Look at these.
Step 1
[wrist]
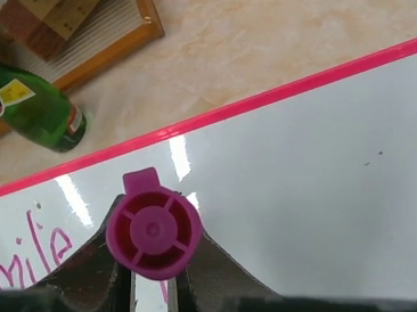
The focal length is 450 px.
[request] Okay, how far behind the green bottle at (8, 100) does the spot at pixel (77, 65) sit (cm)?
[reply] 12.2 cm
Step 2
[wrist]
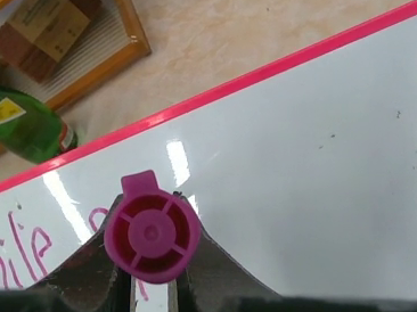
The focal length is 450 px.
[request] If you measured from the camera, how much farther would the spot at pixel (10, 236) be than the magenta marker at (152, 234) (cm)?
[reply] 17.5 cm
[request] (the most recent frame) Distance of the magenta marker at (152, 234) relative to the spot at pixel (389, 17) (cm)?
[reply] 15.2 cm
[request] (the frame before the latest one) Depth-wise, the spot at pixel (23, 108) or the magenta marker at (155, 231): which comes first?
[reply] the magenta marker at (155, 231)
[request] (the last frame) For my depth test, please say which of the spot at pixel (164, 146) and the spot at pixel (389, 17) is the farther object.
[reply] the spot at pixel (164, 146)
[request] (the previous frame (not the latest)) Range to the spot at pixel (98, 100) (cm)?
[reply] 55.2 cm
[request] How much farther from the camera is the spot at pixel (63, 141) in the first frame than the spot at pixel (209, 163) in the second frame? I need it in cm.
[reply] 30.7 cm
